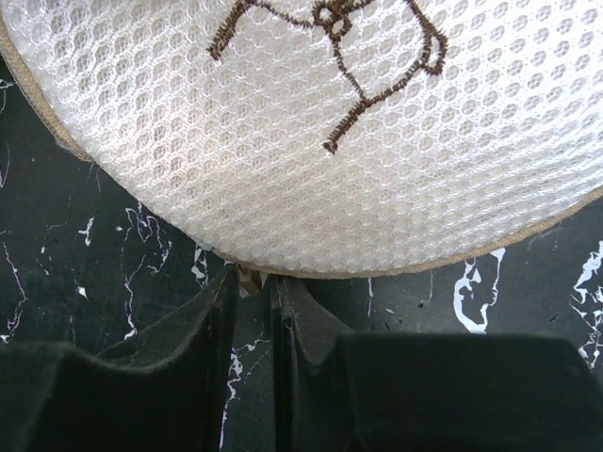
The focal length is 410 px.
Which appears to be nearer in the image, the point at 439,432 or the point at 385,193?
the point at 439,432

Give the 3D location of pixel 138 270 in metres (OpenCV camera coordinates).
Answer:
(-0.089, 0.025, 0.218)

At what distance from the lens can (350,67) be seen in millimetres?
97

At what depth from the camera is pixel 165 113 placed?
4.02 inches

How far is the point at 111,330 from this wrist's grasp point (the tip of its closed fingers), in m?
0.121

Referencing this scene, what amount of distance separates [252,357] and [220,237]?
0.353ft

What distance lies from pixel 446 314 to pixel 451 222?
98mm

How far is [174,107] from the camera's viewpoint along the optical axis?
102mm

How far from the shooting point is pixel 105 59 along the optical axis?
9.3cm

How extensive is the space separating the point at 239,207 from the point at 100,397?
82mm

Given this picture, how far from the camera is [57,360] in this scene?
33mm

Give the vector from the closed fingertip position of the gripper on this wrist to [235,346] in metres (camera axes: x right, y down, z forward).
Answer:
(-0.017, 0.044, 0.064)

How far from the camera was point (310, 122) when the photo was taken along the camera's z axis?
0.105 m

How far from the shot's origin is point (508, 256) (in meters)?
0.196

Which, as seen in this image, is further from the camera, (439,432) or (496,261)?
(496,261)

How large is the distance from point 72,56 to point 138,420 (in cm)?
8.3

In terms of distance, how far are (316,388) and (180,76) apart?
7.7 centimetres

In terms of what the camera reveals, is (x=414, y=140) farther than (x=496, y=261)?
No

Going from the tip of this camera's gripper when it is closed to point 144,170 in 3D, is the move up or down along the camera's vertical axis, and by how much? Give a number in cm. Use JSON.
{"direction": "up", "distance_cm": 3.4}

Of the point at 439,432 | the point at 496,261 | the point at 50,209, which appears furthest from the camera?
the point at 50,209

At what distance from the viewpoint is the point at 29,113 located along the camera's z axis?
22.5cm

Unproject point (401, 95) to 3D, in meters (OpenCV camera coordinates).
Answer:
(0.024, -0.031, 0.100)

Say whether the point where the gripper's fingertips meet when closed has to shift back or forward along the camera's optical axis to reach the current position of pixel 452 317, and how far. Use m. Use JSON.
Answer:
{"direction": "forward", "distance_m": 0.051}

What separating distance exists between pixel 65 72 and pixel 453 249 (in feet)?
0.369

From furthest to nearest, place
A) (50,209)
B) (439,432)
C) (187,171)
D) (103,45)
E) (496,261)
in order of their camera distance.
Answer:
(50,209), (496,261), (187,171), (103,45), (439,432)

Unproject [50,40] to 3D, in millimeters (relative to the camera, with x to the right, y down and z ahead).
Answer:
(-57, -42, 89)

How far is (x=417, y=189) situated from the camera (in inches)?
4.37
